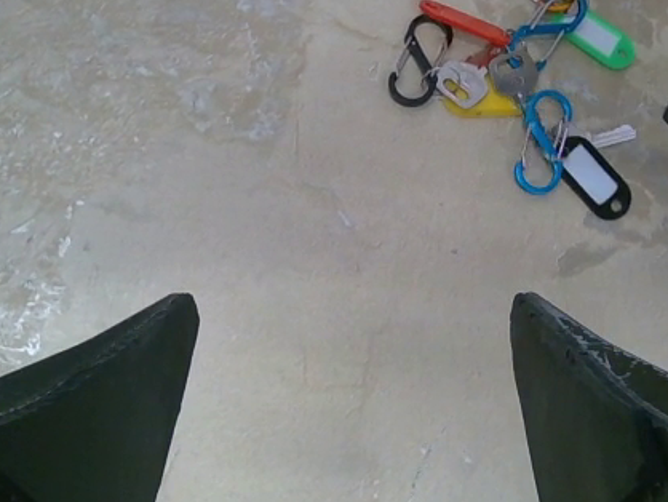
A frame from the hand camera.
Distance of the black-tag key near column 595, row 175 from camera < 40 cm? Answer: yes
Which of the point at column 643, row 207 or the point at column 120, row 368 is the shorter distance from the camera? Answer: the point at column 120, row 368
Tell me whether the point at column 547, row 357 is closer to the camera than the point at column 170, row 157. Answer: yes
